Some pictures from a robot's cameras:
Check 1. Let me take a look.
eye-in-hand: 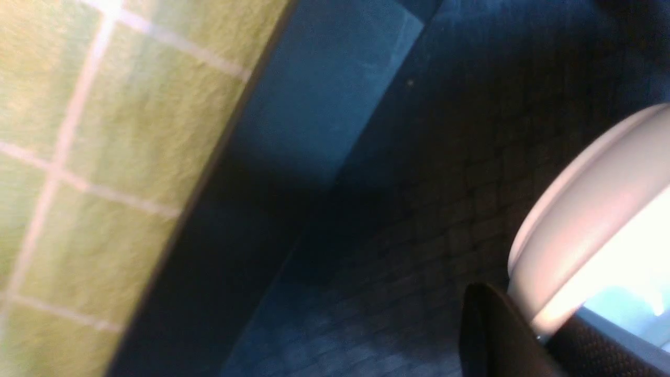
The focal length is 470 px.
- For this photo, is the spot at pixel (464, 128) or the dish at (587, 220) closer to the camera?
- The dish at (587, 220).
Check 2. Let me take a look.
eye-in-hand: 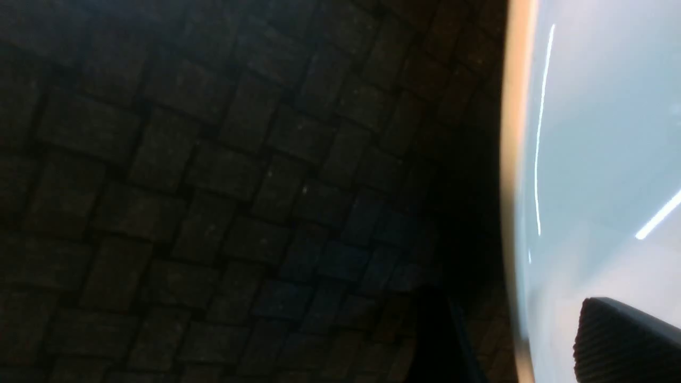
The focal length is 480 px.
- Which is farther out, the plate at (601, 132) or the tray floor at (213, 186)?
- The plate is further.
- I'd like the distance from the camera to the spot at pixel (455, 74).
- The spot at pixel (455, 74) sits about 9.6cm away.
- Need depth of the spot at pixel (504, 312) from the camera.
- Around 13.2cm.
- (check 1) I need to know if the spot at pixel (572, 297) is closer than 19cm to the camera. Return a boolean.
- true
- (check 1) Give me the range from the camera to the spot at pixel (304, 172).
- 9.7cm.
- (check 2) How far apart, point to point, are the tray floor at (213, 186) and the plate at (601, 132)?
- I'd say 9.5cm.
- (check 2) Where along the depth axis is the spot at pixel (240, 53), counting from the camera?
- The spot at pixel (240, 53) sits about 7.3cm away.
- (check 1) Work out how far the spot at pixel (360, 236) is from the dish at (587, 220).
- They're about 5.6cm apart.
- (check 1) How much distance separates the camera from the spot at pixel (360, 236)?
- 12.6cm or so.
